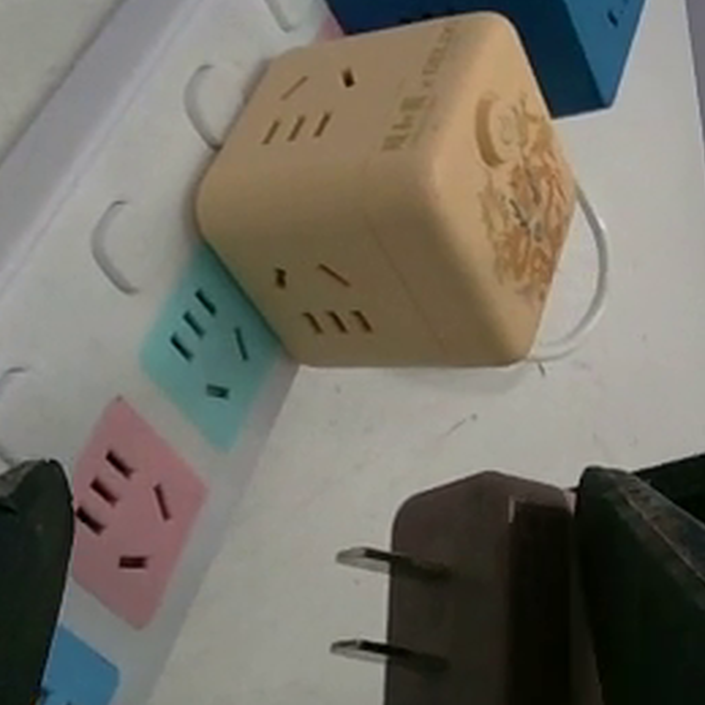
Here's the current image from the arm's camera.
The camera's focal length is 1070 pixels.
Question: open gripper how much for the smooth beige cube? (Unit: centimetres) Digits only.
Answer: 8

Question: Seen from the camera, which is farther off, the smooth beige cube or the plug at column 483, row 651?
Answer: smooth beige cube

